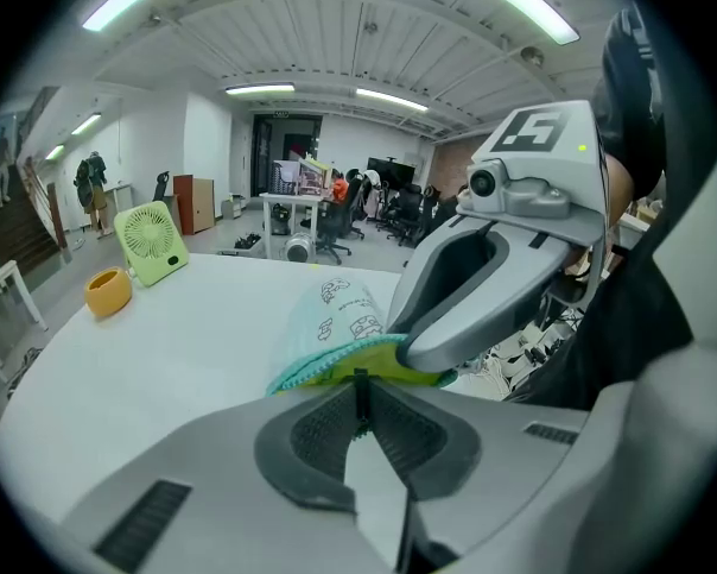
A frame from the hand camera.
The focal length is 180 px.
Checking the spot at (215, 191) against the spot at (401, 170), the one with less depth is the spot at (215, 191).
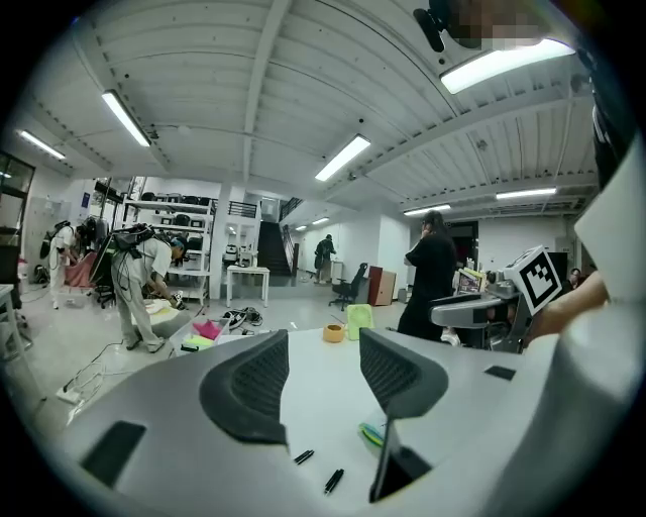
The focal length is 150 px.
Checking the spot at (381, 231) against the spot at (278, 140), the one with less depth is the spot at (278, 140).
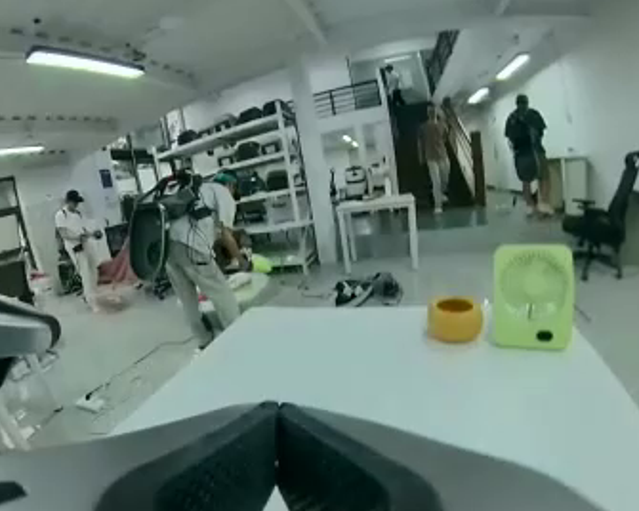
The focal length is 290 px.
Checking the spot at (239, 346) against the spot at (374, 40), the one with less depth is the spot at (239, 346).
